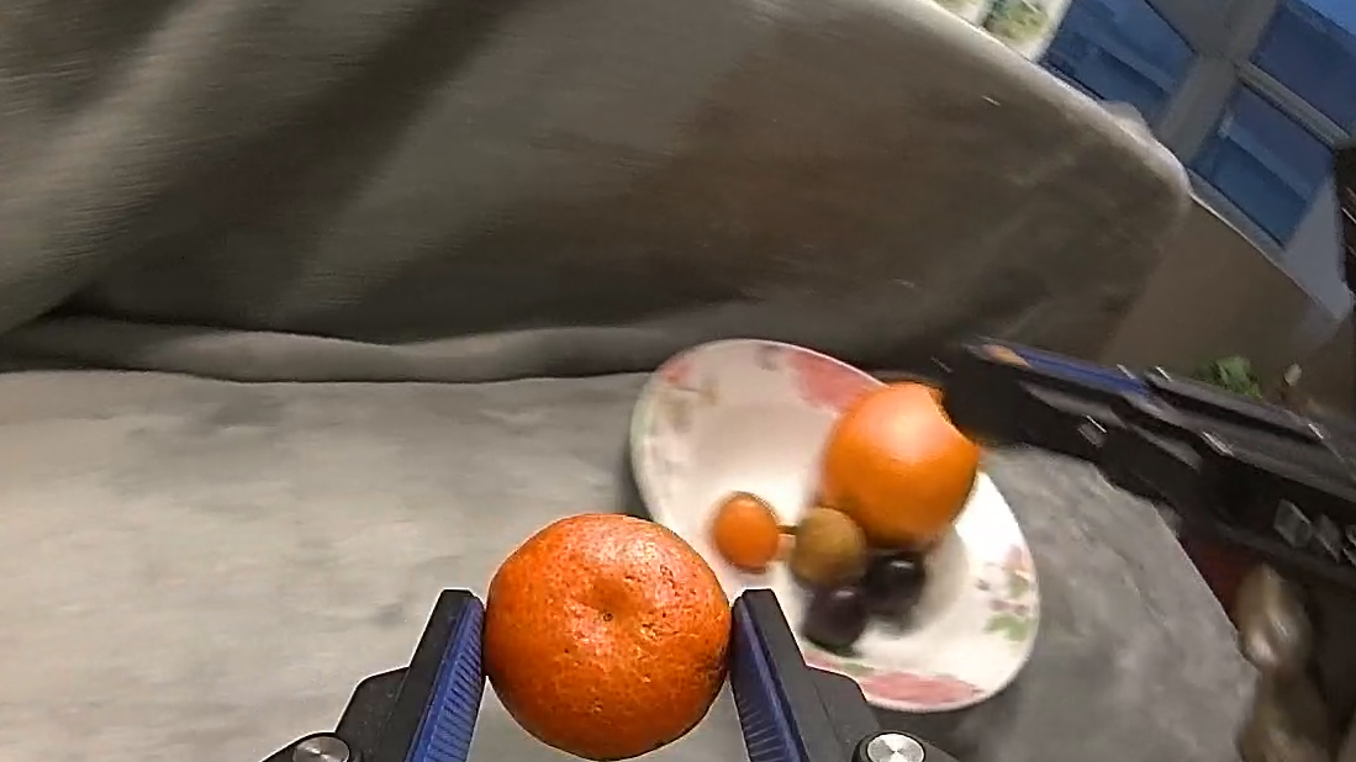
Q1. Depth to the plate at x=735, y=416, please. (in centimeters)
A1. It's 30.7 cm away.

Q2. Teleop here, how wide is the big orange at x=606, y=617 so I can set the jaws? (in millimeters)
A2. I'd put it at 37 mm.

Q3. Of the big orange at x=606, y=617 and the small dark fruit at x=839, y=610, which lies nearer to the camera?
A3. The big orange is nearer.

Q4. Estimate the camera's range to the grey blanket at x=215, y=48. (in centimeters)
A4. Estimated at 17.1 cm.

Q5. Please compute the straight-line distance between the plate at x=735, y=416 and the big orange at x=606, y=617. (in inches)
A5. 8.2 in

